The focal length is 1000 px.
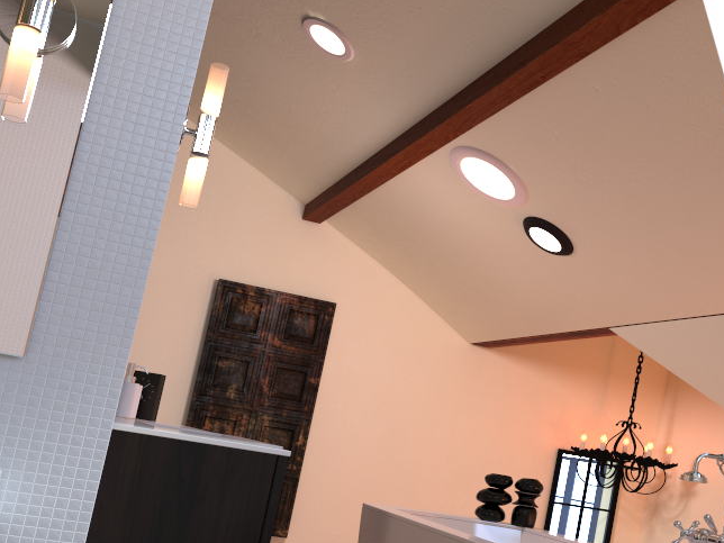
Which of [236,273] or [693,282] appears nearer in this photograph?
[693,282]

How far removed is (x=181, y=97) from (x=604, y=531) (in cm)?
473

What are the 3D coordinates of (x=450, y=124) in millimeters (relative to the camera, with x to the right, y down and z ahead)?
(312, -514, 3547)

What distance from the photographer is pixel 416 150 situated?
154 inches

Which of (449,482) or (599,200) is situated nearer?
(599,200)

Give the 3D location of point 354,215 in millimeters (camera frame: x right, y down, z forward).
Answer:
(-35, -286, 5176)

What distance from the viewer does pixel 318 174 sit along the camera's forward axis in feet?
16.3

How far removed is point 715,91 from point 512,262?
1834 mm

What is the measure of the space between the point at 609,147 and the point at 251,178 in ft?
8.76

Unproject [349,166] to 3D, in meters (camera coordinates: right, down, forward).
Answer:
(-0.06, -0.48, 4.66)

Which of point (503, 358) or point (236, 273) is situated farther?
point (503, 358)

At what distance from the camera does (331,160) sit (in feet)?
15.5

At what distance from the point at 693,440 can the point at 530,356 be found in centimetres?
106

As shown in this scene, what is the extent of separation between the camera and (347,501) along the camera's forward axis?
538cm

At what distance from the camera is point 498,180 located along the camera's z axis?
12.5 feet

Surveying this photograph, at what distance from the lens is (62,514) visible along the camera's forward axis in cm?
169

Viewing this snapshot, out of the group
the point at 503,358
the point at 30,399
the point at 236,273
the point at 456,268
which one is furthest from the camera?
the point at 503,358

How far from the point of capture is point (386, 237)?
518 cm

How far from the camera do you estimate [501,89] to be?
3.15m

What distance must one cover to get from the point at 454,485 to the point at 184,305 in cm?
181

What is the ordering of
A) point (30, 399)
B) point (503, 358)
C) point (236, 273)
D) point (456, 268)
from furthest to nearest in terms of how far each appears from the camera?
point (503, 358) → point (236, 273) → point (456, 268) → point (30, 399)

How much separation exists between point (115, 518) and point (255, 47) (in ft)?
8.54

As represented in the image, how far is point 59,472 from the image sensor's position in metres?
1.70
